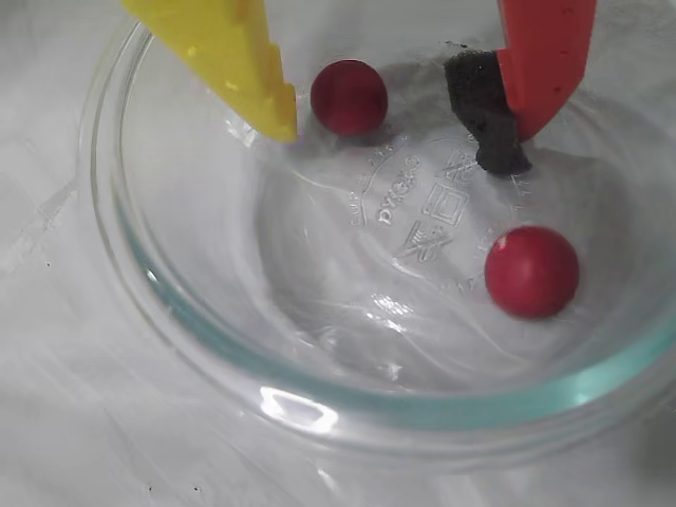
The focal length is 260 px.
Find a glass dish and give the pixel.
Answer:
(160, 306)

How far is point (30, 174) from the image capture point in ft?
0.376
